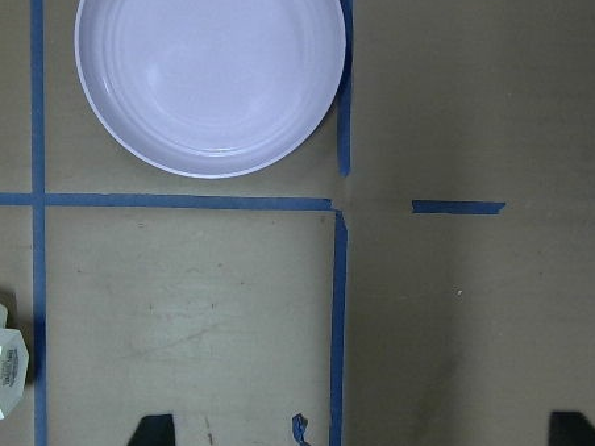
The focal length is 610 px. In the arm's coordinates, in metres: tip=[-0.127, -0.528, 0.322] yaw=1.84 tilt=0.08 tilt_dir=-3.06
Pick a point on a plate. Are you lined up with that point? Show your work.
Plate: at (211, 41)
Going straight down, the gripper lands at: (331, 259)
Error right in the picture ≈ -0.089 m
Error up in the picture ≈ 0.173 m
Picture right, in the arm's axes = (cos(yaw), sin(yaw)) = (cos(1.84), sin(1.84)) = (-0.266, 0.964)
Picture up, in the arm's axes = (-sin(yaw), cos(yaw)) = (-0.964, -0.266)
Move = error right · picture right + error up · picture up = -0.089 · (-0.266, 0.964) + 0.173 · (-0.964, -0.266) = (-0.143, -0.132) m
New position = tip + move = (-0.127, -0.528) + (-0.143, -0.132) = (-0.270, -0.660) m
Length of the move = √((-0.143)² + (-0.132)²) = 0.195 m
Lined up (within 0.02 m)? 0.195 ≥ 0.02, so no
